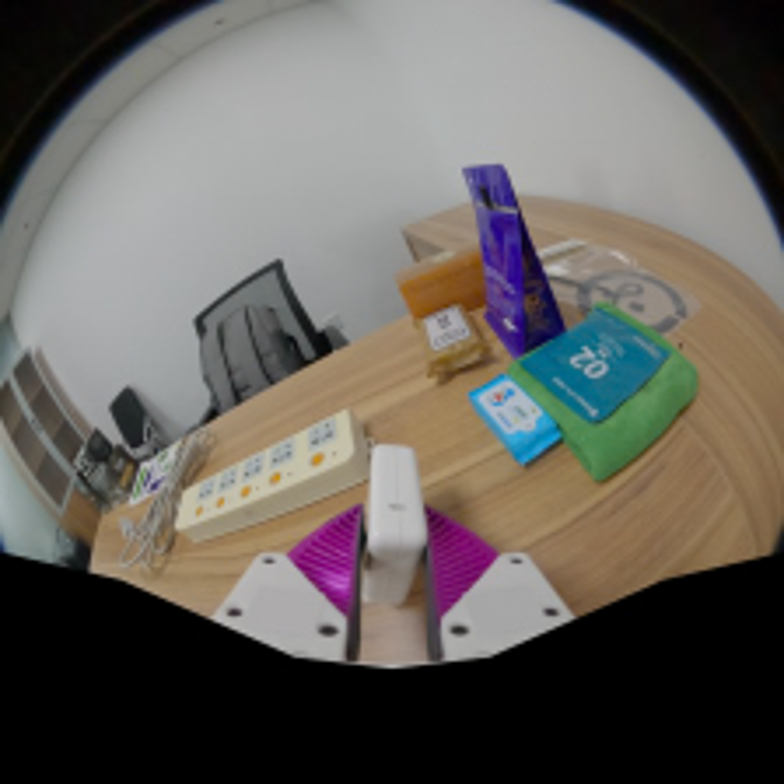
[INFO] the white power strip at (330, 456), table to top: 4 cm
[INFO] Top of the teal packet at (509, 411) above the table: 2 cm
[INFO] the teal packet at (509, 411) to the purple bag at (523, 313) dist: 9 cm
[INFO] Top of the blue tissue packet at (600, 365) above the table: 3 cm
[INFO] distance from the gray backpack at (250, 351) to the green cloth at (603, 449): 89 cm
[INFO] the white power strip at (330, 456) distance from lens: 26 cm
